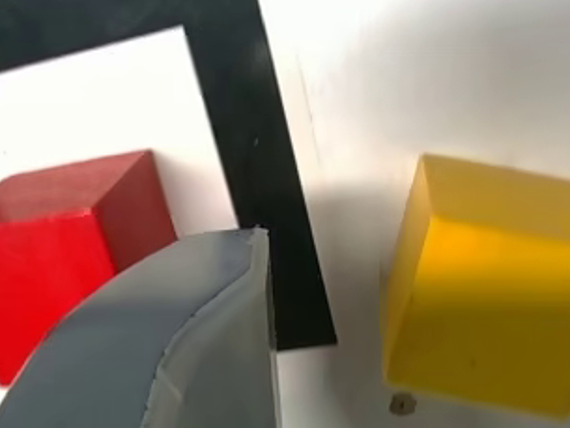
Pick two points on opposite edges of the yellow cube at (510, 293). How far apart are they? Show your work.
Real size ~ 5.3 cm
Edge pixels: (488, 406), (534, 175)
Size in the image = sqrt((534 - 488)**2 + (406 - 175)**2) = 236 px
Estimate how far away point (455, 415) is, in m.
0.206
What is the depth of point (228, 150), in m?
0.177
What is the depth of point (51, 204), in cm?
15.6
